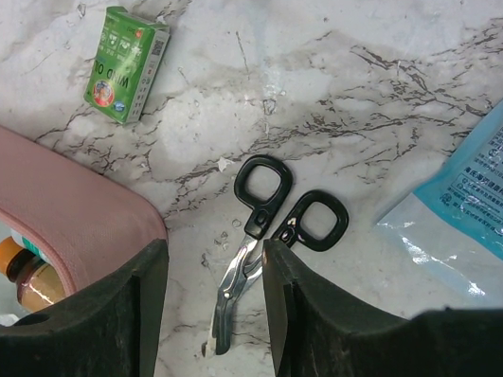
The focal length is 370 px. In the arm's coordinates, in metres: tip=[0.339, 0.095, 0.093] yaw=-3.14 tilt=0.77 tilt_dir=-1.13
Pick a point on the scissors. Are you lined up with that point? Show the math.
Scissors: pixel (243, 273)
Where the gripper would land if it went straight down: (266, 207)
Offset right in the image: about -0.014 m
Offset up in the image: about -0.045 m
Image right, in the arm's axes = (cos(yaw), sin(yaw)) = (cos(-3.14), sin(-3.14)) = (-1.000, -0.002)
Image up, in the arm's axes = (-sin(yaw), cos(yaw)) = (0.002, -1.000)
Move = offset right * image right + offset up * image up = -0.014 * (-1.000, -0.002) + (-0.045) * (0.002, -1.000) = (0.014, 0.045) m
Goal = tip + move = (0.339, 0.095) + (0.014, 0.045) = (0.353, 0.140) m
Length of the move = sqrt(0.014^2 + 0.045^2) = 0.047 m
Lined up (within 0.02 m)? 0.047 >= 0.02, so no
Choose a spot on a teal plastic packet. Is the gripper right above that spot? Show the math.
Teal plastic packet: pixel (464, 225)
Where the gripper would land if it went straight down: (266, 207)
Offset right in the image: about 0.099 m
Offset up in the image: about 0.000 m
Image right, in the arm's axes = (cos(yaw), sin(yaw)) = (cos(-3.14), sin(-3.14)) = (-1.000, -0.002)
Image up, in the arm's axes = (-sin(yaw), cos(yaw)) = (0.002, -1.000)
Move = offset right * image right + offset up * image up = 0.099 * (-1.000, -0.002) + 0.000 * (0.002, -1.000) = (-0.099, 0.000) m
Goal = tip + move = (0.339, 0.095) + (-0.099, 0.000) = (0.240, 0.095) m
Length of the move = sqrt((-0.099)^2 + 0.000^2) = 0.099 m
Lined up (within 0.02 m)? 0.099 >= 0.02, so no
